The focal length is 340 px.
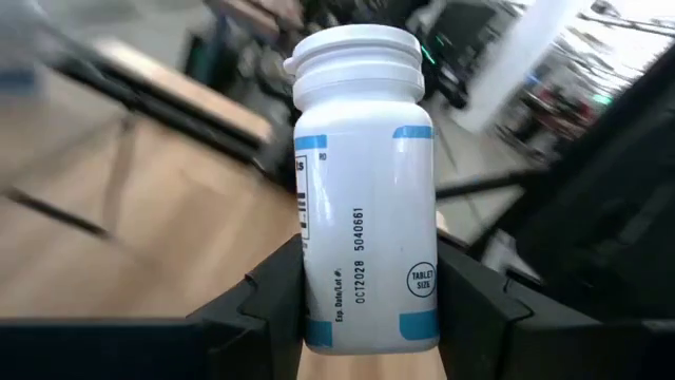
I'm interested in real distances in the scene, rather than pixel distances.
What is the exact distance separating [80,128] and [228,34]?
4.213 feet

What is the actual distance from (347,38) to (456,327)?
0.247 feet

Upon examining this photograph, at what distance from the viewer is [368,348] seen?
0.271ft

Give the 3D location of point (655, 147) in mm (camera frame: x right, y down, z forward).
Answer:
(438, -63, 469)

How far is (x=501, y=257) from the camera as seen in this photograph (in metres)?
0.58

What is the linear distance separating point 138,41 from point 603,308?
2954 millimetres

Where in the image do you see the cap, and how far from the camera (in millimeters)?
(353, 58), 86 millimeters

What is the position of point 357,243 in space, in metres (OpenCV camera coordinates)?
(0.004, 0.012, 0.082)

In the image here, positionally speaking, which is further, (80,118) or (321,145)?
(80,118)

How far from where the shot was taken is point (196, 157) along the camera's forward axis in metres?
0.51

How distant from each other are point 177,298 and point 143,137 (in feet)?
0.88

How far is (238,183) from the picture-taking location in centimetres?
51.4

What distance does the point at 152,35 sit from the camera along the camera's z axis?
2.61 meters

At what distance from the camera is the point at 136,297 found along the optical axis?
31.5 centimetres

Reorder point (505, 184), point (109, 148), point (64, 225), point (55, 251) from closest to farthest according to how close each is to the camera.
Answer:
point (55, 251), point (64, 225), point (109, 148), point (505, 184)

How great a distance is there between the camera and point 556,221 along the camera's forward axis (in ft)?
1.83

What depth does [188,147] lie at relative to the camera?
0.52 metres
